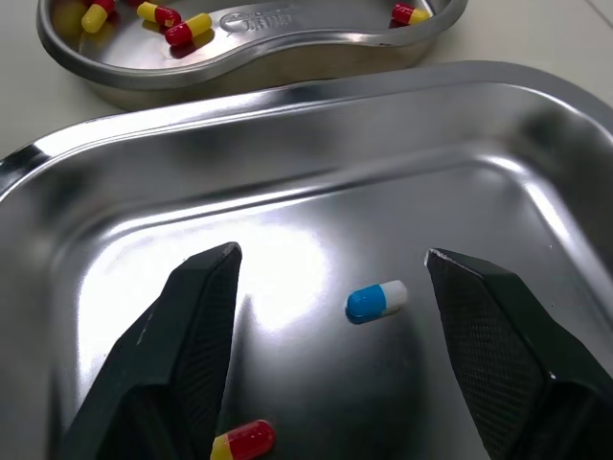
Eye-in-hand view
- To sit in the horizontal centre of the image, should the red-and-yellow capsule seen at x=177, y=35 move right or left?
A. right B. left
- A.
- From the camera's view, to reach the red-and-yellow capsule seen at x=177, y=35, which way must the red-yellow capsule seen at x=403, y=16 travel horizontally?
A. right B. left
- B.
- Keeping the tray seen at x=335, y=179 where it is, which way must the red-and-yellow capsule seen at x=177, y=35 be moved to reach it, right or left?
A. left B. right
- B.
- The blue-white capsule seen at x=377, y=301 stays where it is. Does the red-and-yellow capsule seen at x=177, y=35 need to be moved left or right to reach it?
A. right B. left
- A.
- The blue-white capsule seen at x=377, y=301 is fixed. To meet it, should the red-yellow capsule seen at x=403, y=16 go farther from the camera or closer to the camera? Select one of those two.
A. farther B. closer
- B.
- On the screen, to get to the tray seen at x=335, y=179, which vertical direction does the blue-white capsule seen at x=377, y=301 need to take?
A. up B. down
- A.
